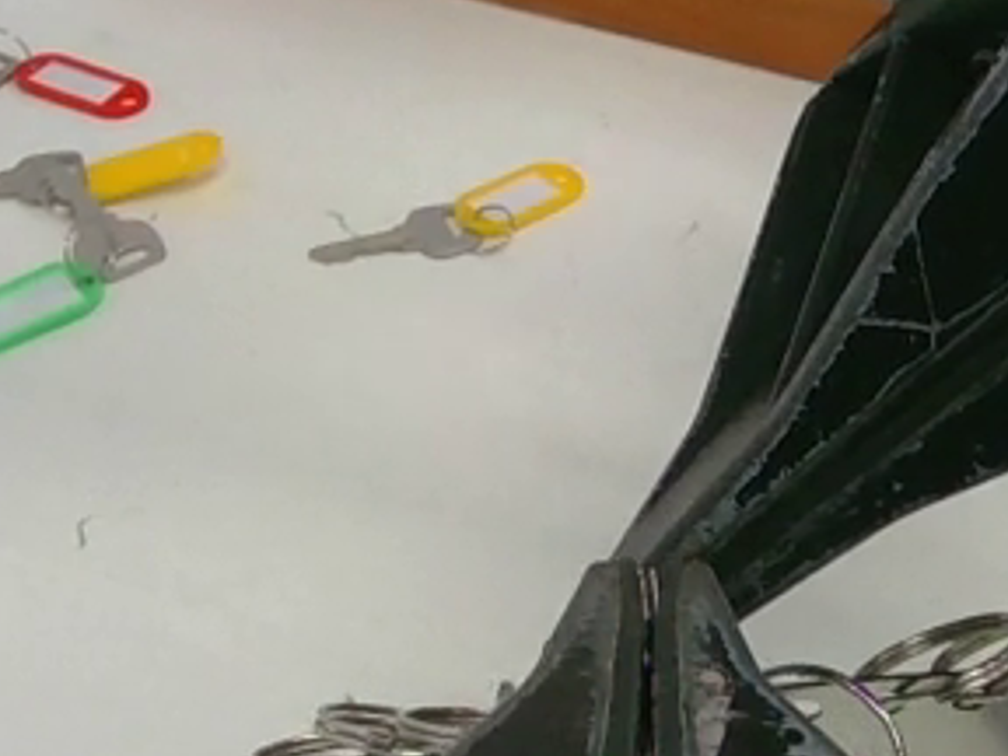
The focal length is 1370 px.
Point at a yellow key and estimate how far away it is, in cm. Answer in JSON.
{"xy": [187, 155], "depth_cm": 43.0}
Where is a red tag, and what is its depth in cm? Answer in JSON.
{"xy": [64, 82], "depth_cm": 46.4}
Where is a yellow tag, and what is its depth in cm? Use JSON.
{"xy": [537, 190], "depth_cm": 44.9}
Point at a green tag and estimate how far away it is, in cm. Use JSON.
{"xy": [40, 302], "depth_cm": 38.6}
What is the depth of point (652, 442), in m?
0.38
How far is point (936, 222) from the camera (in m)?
0.13
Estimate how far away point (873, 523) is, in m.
0.15
